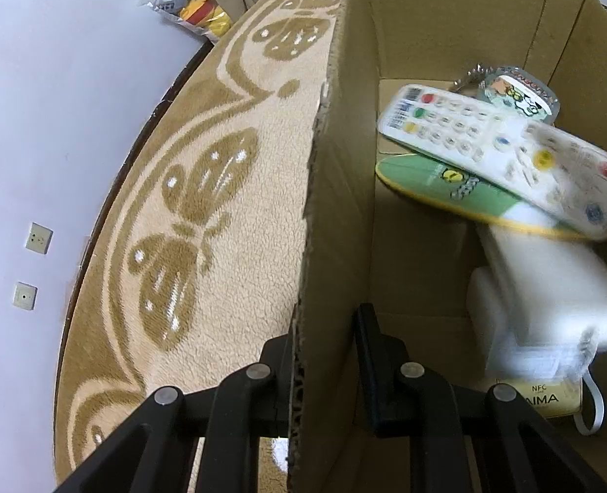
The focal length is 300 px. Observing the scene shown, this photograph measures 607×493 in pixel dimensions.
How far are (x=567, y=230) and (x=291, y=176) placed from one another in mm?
177

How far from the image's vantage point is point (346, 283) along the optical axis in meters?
0.10

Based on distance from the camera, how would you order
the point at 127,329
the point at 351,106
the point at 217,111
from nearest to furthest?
the point at 351,106
the point at 127,329
the point at 217,111

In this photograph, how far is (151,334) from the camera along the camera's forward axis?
227mm

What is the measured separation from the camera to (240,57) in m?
0.30

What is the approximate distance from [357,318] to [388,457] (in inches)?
3.86

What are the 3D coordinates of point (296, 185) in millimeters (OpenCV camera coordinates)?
(-5, -42, 211)

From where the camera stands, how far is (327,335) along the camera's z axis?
0.272 ft

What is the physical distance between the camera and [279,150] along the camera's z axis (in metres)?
0.23

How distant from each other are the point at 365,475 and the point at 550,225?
0.16 metres

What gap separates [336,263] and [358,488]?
141 mm

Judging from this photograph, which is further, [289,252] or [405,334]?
[289,252]

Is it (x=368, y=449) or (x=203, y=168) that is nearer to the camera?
(x=368, y=449)

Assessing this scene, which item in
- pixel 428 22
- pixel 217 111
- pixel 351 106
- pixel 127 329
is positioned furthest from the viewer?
pixel 217 111

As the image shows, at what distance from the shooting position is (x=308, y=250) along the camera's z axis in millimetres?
68

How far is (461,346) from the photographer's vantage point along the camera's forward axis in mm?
136

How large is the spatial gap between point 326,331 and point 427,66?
191 millimetres

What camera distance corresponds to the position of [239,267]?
0.683 ft

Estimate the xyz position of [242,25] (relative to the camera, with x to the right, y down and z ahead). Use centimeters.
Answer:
(-9.4, -30.7, 33.8)

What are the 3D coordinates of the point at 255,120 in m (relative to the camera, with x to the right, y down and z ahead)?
(-0.045, -0.111, 0.250)

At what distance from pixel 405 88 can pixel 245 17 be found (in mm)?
335

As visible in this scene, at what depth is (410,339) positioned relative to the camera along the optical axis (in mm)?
146

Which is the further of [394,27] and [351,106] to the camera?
[394,27]
